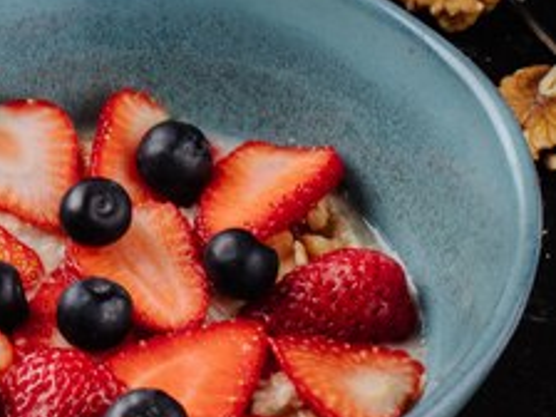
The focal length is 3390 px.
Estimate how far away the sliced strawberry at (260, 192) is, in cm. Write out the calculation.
Edges: (204, 192), (336, 190)
Actual span ≈ 2.9 cm
Apparent span = √((336 − 204)² + (192 − 190)²) = 132 px
Depth = focal length × actual span / apparent span = 3390 × 2.9 / 132 = 74.5 cm
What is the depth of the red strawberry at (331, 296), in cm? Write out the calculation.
Edges: (262, 309), (418, 317)
Actual span ≈ 3.3 cm
Apparent span = √((418 − 262)² + (317 − 309)²) = 156 px
Depth = focal length × actual span / apparent span = 3390 × 3.3 / 156 = 71.7 cm
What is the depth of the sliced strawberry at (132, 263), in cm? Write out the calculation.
Edges: (135, 206), (202, 320)
Actual span ≈ 2.8 cm
Apparent span = √((202 − 135)² + (320 − 206)²) = 132 px
Depth = focal length × actual span / apparent span = 3390 × 2.8 / 132 = 71.9 cm
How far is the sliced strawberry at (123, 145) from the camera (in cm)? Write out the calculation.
Edges: (147, 94), (129, 196)
Actual span ≈ 2.3 cm
Apparent span = √((147 − 129)² + (196 − 94)²) = 104 px
Depth = focal length × actual span / apparent span = 3390 × 2.3 / 104 = 75.0 cm
